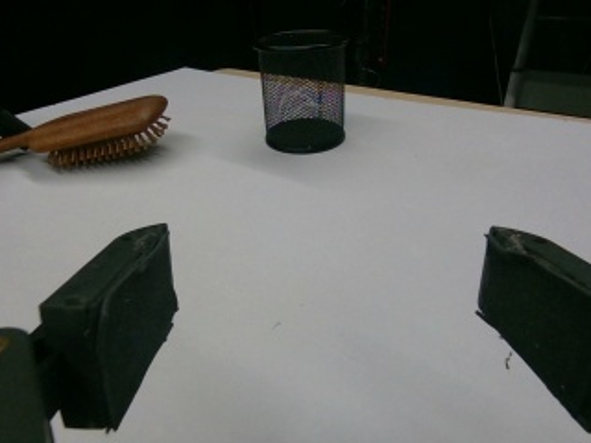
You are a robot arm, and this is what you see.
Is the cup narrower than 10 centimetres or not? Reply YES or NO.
YES

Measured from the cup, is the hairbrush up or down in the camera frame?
Down

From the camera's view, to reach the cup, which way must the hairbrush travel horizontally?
Right

